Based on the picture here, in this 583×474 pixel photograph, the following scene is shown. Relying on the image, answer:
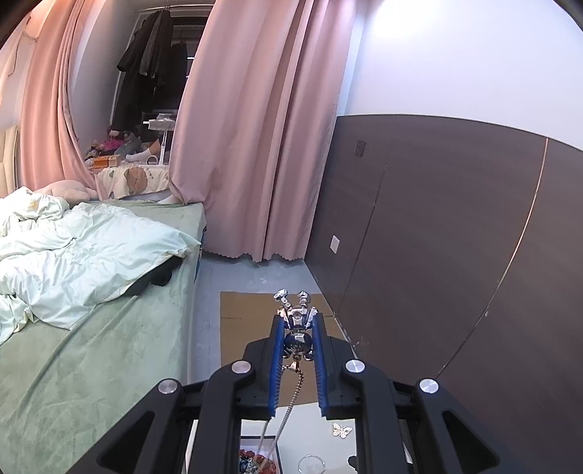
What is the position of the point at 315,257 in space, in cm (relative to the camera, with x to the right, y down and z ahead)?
(17.9, 15.5, 181.2)

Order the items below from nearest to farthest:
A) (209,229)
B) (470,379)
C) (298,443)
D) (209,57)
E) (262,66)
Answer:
(298,443)
(470,379)
(209,57)
(262,66)
(209,229)

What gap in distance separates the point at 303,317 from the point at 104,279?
0.744m

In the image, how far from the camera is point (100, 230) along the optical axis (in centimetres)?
85.8

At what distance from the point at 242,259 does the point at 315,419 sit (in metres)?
1.558

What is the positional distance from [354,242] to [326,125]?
84.8 cm

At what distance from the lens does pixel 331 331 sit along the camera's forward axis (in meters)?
1.306

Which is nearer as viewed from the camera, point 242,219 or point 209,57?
point 209,57

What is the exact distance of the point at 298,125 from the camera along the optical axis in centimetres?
147.6

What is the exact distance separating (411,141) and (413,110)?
0.177 meters

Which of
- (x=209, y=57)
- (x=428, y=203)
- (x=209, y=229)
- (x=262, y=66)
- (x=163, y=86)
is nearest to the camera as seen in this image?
(x=428, y=203)

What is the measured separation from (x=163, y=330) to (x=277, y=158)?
1.290 m

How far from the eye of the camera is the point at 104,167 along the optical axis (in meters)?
1.370

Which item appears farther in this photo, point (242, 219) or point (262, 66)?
point (242, 219)

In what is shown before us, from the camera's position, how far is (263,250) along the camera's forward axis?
181.9cm

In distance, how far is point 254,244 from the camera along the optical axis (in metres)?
1.757

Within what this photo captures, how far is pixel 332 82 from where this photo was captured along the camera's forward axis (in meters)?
1.402

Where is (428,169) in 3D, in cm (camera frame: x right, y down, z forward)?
(53.2, -27.7, 82.5)

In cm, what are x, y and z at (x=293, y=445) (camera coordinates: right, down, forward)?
(0.1, 40.6, 34.7)

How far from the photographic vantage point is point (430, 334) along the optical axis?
28.70 inches

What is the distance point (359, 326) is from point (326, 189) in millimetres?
973

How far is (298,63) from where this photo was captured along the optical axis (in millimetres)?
1308

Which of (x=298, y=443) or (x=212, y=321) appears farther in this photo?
(x=212, y=321)
